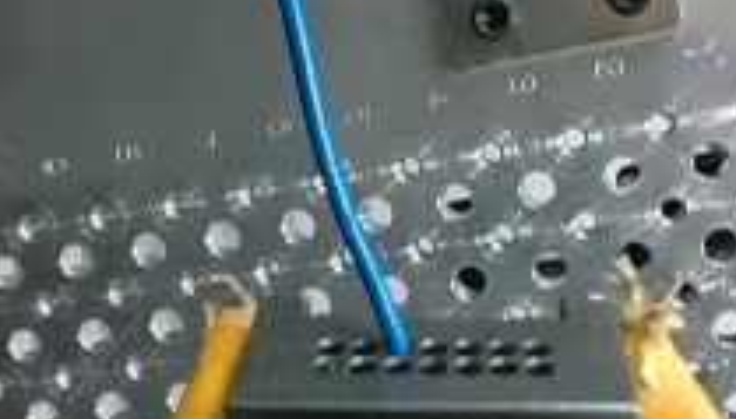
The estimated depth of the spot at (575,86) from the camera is 24.4 cm.
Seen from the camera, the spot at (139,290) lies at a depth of 27.6 cm.
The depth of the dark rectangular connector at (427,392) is 10.4 cm.
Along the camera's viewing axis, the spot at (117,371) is 28.1 cm out.
